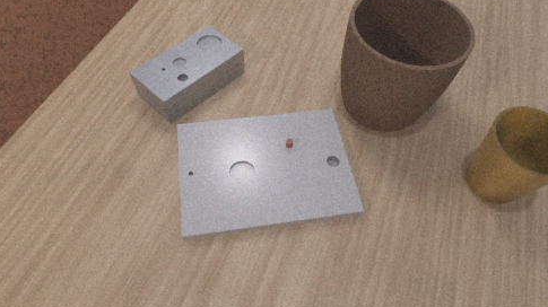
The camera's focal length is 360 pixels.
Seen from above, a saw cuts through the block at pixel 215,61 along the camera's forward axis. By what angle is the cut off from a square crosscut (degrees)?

47

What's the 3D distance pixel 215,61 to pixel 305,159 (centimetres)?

15.9

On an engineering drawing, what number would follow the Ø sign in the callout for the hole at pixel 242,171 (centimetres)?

2.7

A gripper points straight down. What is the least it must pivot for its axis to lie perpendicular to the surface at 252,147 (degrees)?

0

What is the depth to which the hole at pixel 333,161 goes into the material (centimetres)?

0.9

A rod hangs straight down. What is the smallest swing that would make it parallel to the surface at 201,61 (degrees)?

90

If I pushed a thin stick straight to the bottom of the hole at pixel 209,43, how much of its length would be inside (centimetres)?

0.4

